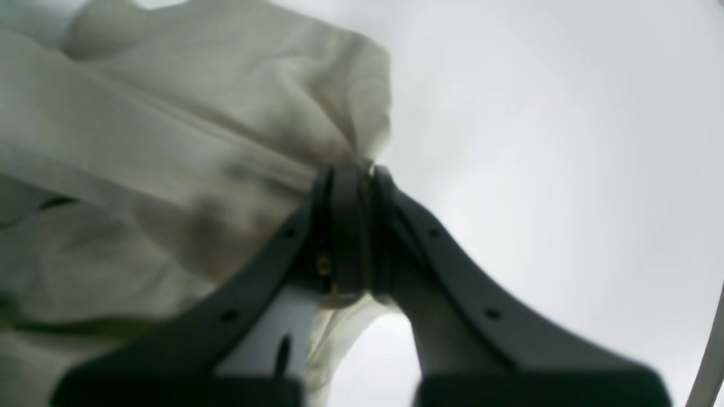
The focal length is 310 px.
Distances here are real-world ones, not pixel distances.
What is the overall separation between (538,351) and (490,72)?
0.238m

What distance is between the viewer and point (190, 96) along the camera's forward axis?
12.7 centimetres

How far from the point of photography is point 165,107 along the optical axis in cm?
12.6

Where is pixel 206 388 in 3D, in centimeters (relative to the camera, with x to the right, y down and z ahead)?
(-2.0, 2.4, 3.9)

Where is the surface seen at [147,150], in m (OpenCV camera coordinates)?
(-0.087, -0.022, 0.125)

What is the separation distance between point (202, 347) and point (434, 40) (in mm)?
241

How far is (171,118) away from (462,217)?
198 millimetres

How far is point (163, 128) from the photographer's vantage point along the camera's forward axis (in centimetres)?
12.6

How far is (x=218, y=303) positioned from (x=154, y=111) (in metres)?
0.104

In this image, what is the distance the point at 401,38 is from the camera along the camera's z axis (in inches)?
8.79

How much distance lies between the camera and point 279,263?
0.073 meters

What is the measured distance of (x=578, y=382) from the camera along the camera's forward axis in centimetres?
3.9

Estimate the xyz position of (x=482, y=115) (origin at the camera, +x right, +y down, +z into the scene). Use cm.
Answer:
(9.3, -6.9, 24.0)

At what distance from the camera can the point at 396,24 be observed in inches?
8.77

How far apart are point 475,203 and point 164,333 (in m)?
0.227

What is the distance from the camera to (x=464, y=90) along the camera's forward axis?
0.773 feet

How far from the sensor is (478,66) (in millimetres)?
236
